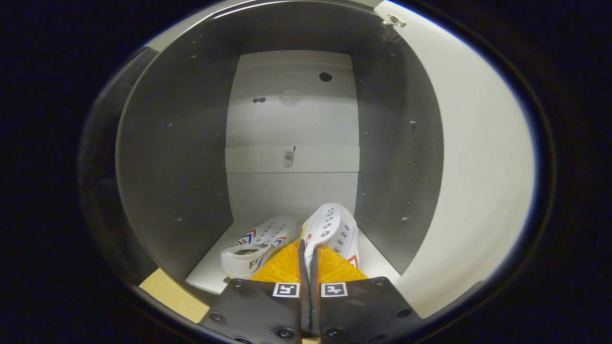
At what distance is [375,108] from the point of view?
0.913 feet

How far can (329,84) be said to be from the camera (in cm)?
35.7

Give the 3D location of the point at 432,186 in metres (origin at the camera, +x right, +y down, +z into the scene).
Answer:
(0.143, 0.011, 0.142)

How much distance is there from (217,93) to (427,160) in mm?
426

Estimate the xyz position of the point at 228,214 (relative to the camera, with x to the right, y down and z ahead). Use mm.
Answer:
(-216, 111, 365)

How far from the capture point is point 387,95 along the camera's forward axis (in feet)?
0.72

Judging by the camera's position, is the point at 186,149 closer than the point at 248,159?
Yes

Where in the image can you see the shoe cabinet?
[172, 157]

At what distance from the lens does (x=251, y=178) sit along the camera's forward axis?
1.233 feet

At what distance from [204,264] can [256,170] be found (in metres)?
0.28

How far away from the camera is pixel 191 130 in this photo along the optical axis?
0.20 metres

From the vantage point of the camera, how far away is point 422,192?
0.16 metres

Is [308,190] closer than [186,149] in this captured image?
No

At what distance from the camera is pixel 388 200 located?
24.8cm

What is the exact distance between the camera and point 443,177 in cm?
12.1

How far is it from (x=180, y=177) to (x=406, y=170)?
34.5cm

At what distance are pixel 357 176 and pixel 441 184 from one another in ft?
0.89

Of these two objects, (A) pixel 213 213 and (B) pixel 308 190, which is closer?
(A) pixel 213 213
